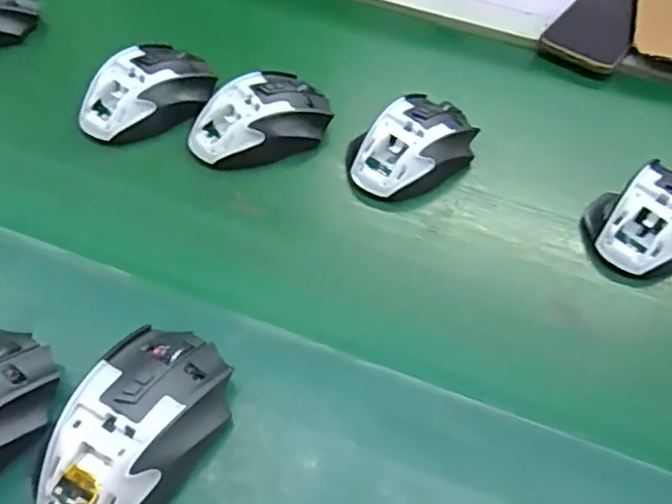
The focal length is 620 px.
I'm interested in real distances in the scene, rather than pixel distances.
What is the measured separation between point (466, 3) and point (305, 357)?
1.492ft

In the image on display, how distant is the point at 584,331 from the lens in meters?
0.418

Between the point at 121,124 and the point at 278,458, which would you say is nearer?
the point at 278,458

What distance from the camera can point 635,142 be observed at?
2.329 ft

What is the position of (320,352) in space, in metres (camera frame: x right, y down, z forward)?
(-0.009, 0.060, 0.372)

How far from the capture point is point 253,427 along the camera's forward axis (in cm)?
34.3

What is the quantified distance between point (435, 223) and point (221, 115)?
0.184 metres

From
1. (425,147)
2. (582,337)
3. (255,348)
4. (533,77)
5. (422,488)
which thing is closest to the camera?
(422,488)

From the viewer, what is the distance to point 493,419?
13.60 inches

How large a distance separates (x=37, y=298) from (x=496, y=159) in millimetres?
586

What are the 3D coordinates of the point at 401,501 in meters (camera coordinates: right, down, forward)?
(0.035, 0.132, 0.327)

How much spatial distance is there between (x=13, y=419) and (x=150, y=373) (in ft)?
0.241

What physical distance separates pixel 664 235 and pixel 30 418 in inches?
16.49

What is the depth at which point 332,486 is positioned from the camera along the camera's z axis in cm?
33.1

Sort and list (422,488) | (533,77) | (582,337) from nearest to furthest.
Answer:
(422,488), (582,337), (533,77)

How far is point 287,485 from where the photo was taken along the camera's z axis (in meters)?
0.328

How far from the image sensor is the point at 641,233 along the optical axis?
1.465ft

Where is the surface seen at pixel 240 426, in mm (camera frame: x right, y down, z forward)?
(-53, 96, 342)

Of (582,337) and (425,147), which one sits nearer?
(582,337)

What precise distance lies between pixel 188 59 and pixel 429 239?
0.252 m

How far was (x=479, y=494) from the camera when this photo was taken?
1.080 feet

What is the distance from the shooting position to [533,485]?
331mm

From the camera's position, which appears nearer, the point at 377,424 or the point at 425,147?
the point at 377,424
